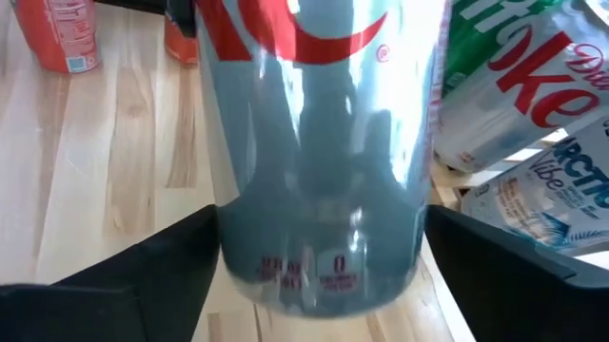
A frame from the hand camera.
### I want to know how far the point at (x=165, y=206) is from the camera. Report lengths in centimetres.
31.0

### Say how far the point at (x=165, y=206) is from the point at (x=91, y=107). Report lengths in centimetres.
14.0

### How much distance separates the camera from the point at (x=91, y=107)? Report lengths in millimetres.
333

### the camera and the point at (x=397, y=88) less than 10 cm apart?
Yes.

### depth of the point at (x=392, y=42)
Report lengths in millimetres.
68

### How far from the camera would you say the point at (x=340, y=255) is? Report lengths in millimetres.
83

